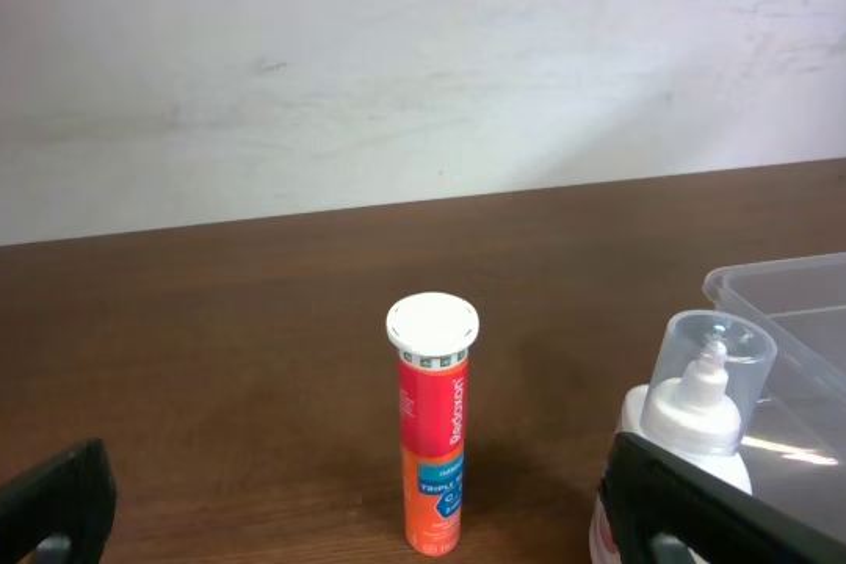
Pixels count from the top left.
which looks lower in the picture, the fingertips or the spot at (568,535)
The spot at (568,535) is lower in the picture.
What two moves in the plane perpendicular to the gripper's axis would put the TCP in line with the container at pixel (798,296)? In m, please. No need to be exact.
Shift 0.23 m to the right and 0.05 m down.
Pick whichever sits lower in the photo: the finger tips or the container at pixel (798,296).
The finger tips are lower in the photo.
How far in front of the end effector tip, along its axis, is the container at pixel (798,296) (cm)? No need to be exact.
Still 17 cm.
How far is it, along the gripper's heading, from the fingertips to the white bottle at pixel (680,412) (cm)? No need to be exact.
8 cm along the approach axis.
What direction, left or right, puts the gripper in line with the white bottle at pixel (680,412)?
Confirmed: right.
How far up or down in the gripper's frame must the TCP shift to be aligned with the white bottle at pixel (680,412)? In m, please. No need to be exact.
Move the gripper 0.05 m down.
